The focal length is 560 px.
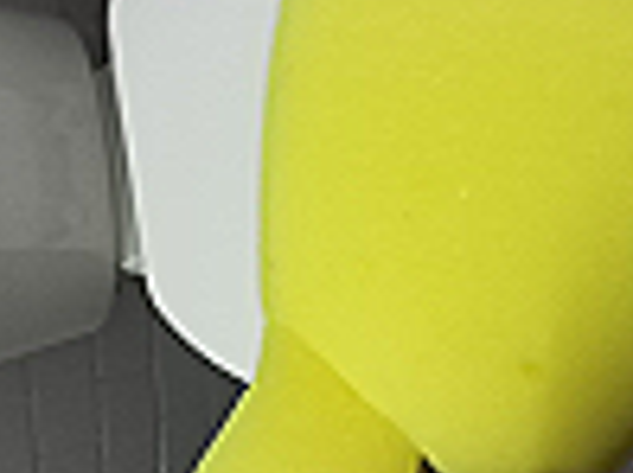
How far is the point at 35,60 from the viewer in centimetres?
58.4

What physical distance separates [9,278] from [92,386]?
26.0 cm

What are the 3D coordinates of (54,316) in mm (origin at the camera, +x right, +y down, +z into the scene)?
(-266, 82, 610)

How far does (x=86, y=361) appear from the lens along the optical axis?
2.545ft

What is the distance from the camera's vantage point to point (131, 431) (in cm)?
81.6

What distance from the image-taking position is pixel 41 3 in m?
0.718

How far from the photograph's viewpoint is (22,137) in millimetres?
572

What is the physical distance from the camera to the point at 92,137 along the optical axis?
60.6 cm

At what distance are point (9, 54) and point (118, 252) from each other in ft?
0.719

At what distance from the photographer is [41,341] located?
619 millimetres

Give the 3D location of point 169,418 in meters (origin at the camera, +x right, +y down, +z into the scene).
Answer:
(-0.210, 0.265, 0.850)

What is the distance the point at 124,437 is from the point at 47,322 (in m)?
0.275

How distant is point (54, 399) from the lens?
75.3cm

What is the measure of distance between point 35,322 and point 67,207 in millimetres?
121

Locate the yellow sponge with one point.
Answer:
(578, 207)
